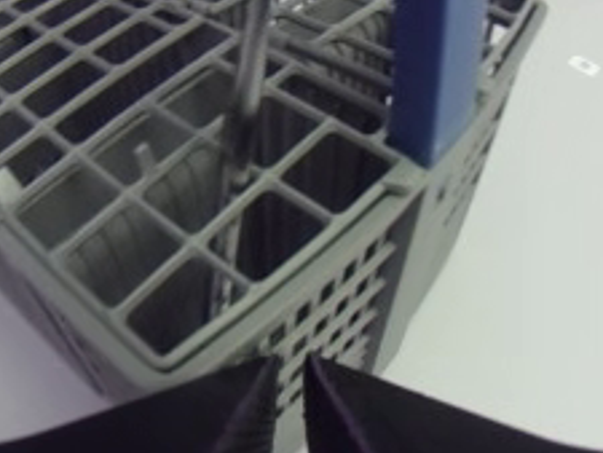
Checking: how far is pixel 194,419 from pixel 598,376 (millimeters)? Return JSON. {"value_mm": 200}
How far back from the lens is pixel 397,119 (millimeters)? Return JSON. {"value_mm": 115}
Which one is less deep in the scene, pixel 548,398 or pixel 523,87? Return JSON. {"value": "pixel 548,398"}
